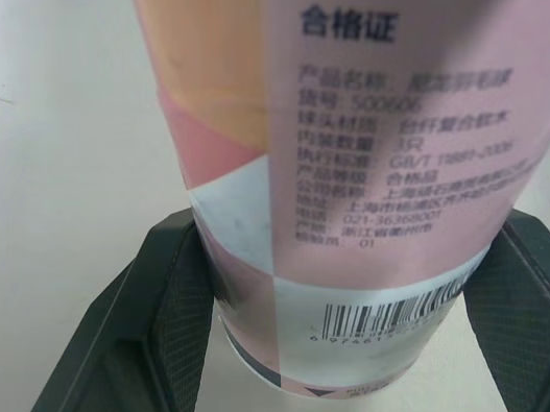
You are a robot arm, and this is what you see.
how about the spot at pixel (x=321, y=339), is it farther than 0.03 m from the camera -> Yes.
